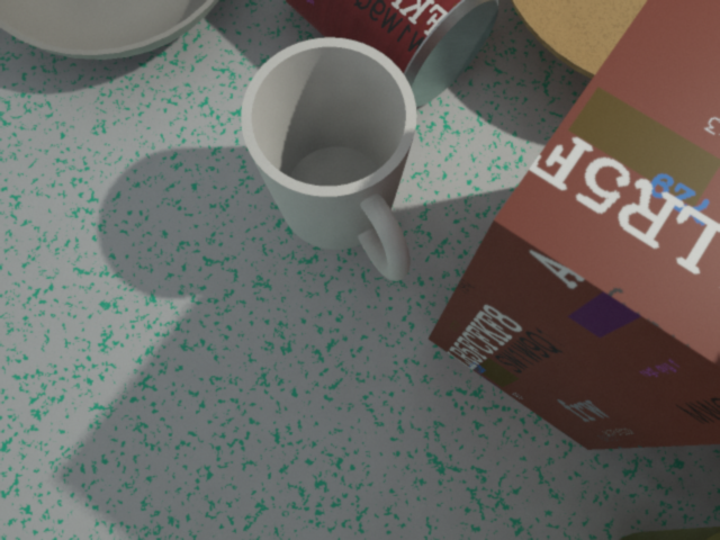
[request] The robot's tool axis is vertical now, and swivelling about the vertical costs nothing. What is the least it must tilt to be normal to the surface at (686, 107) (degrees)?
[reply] 0°
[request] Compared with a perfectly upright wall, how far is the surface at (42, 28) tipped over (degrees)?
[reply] 50°
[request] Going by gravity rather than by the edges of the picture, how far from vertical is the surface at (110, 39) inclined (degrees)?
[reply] 62°
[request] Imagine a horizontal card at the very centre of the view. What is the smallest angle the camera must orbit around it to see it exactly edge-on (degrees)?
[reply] 75°
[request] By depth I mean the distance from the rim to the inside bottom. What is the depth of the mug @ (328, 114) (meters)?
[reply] 0.09 metres
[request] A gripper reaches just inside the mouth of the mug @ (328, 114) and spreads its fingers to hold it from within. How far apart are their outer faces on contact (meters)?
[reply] 0.06 metres
